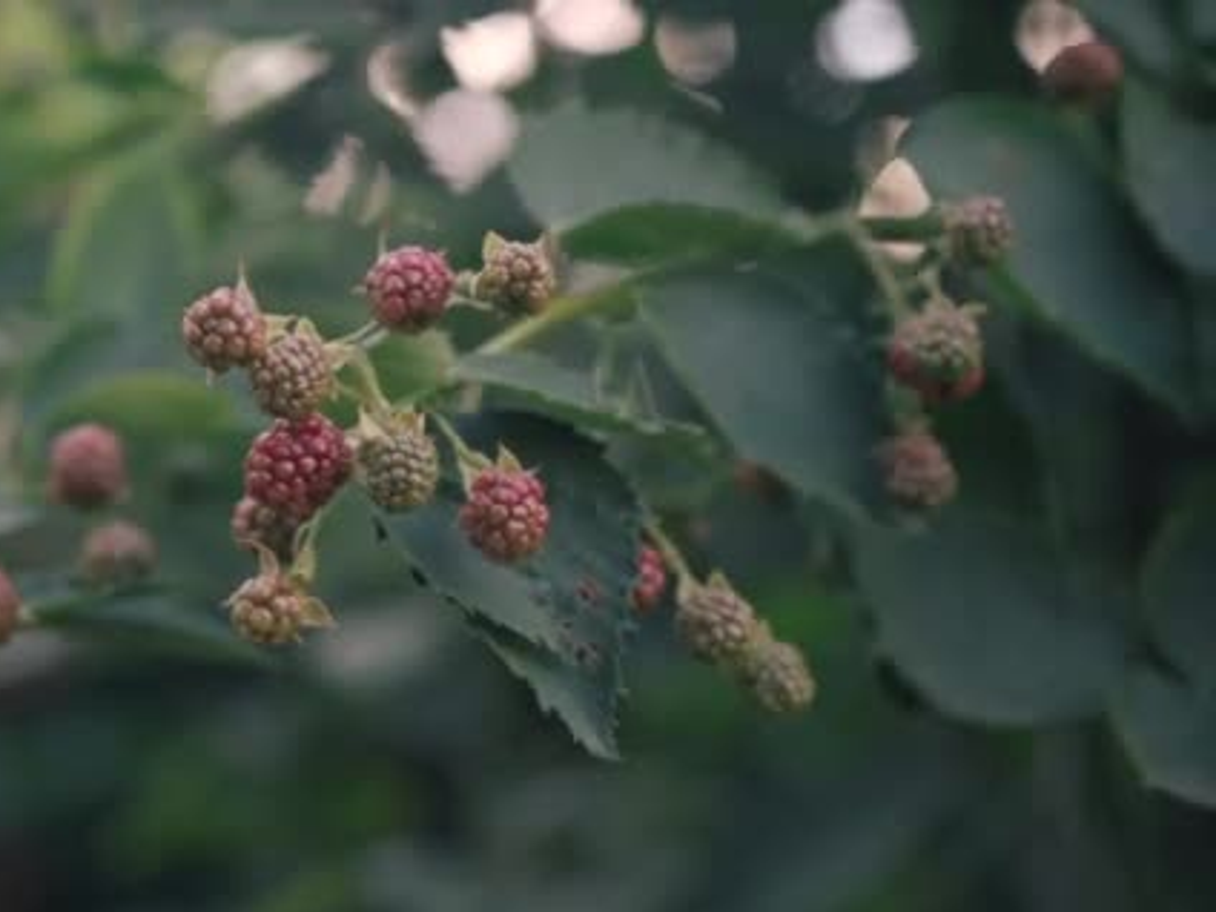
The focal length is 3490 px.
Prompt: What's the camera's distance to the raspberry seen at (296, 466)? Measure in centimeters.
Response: around 51.1 cm

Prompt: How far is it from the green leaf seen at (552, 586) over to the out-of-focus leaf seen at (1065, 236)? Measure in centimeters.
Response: around 13.6 cm

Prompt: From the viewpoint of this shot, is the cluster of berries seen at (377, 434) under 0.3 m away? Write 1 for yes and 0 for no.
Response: 0

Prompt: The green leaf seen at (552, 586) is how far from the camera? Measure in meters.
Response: around 0.529 m

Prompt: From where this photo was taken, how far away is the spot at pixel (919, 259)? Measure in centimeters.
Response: around 57.6 cm

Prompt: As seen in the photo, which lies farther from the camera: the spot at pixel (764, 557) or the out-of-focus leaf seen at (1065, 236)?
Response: the spot at pixel (764, 557)

